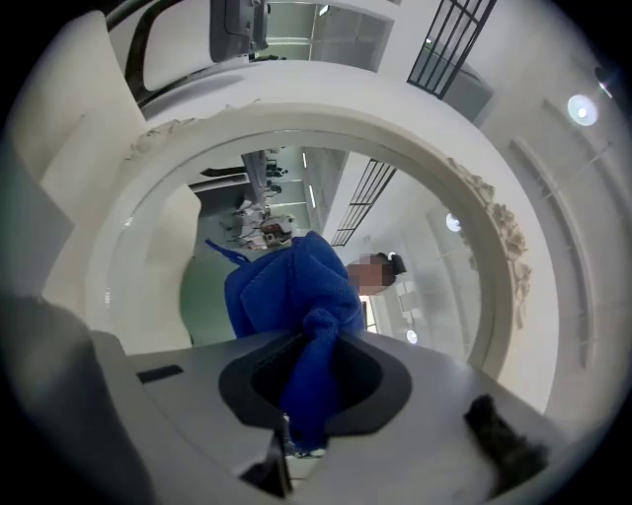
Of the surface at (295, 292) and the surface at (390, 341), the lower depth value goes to the surface at (390, 341).
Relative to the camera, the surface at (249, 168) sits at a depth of 66.2 cm.
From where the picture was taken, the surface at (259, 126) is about 18.0 cm away.
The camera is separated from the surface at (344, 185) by 320.3 cm.
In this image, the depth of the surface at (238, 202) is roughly 84.4 cm.
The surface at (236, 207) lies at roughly 87.9 cm from the camera.
